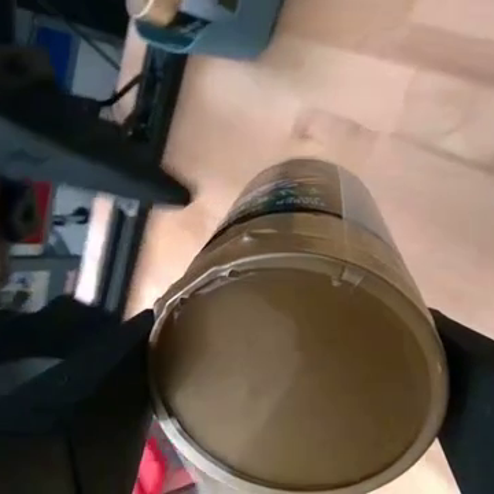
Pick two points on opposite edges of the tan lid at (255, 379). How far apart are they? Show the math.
True size ≈ 5.5 cm
Opposite edges: (153, 379), (443, 379)
Size in the image = 443 - 153 = 290 px
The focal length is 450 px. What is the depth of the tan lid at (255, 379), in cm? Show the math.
Depth = focal length × true size / size in the image = 450 × 5.5 / 290 = 8.5 cm
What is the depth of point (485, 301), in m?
0.27
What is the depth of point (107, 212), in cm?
69.4
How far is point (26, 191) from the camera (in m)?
0.17
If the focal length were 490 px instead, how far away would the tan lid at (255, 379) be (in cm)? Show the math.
Depth = focal length × true size / size in the image = 490 × 5.5 / 290 = 9.3 cm
